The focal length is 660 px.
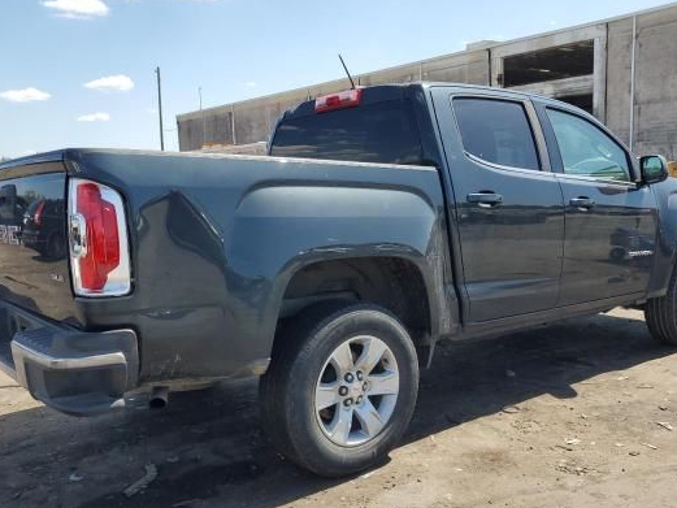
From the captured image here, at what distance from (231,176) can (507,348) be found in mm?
3605

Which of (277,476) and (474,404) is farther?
(474,404)

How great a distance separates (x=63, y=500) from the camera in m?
3.13

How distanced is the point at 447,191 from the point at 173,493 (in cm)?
208

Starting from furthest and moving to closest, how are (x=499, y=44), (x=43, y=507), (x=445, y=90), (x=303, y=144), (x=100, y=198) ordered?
1. (x=499, y=44)
2. (x=303, y=144)
3. (x=445, y=90)
4. (x=43, y=507)
5. (x=100, y=198)

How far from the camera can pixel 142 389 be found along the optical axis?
2764 millimetres

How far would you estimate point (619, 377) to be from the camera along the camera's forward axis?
474 centimetres

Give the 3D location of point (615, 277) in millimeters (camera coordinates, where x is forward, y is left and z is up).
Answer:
(4704, -1992, -168)

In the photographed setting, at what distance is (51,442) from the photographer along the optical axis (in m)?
3.88

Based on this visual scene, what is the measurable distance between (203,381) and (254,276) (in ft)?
1.69

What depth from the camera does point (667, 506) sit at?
2.86m

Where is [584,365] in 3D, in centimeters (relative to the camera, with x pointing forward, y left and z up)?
(507, -191, -87)

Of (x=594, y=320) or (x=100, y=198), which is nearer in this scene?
(x=100, y=198)

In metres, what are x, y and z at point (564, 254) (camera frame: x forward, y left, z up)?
(4.28, -1.48, 0.00)

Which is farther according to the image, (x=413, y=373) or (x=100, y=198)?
(x=413, y=373)

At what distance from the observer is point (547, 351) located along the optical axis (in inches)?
217

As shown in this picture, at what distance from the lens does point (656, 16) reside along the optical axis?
25.7 metres

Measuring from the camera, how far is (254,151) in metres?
8.37

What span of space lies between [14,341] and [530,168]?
307 centimetres

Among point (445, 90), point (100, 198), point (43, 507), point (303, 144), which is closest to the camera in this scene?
point (100, 198)

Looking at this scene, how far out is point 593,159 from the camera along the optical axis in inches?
187

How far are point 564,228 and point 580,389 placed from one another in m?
1.16

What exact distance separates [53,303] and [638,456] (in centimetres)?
295
